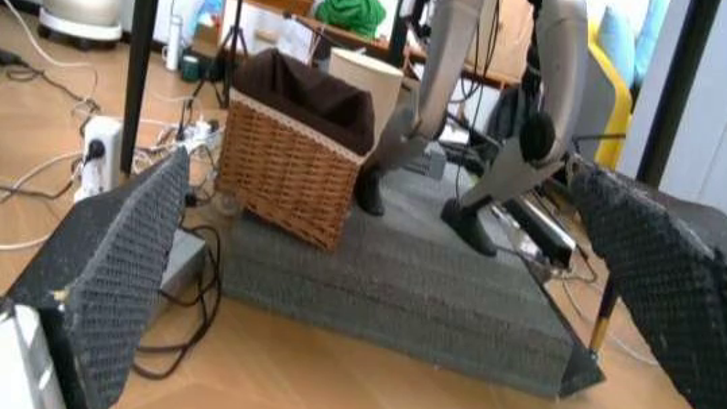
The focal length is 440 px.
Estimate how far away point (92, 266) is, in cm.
7.7
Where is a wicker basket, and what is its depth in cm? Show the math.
Location: (290, 174)
Opposite edges: (224, 140), (348, 205)
Size in pixels = sqrt((348 - 224)**2 + (205 - 140)**2) = 140 px
Actual size ~ 28.6 cm
Distance from the camera = focal length * actual size / size in pixels = 440 * 28.6 / 140 = 89.9 cm
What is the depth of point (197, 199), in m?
1.224
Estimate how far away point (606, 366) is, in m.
1.099
